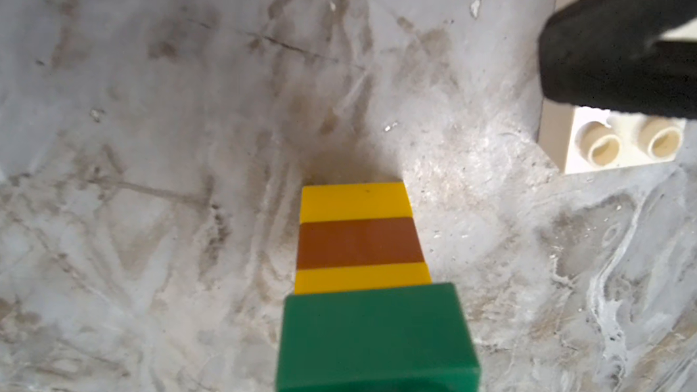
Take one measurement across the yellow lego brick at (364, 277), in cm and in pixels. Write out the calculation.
True size ≈ 3.1 cm
Edges: (295, 282), (429, 273)
Apparent size = sqrt((429 - 295)^2 + (282 - 273)^2) = 134 px
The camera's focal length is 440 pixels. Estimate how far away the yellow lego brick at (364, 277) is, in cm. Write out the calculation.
Depth = focal length * true size / apparent size = 440 * 3.1 / 134 = 10.2 cm
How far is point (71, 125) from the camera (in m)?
0.12
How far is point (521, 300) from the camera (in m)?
0.17
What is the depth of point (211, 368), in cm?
17.6
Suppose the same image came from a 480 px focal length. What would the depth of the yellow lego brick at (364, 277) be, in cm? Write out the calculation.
Depth = focal length * true size / apparent size = 480 * 3.1 / 134 = 11.1 cm
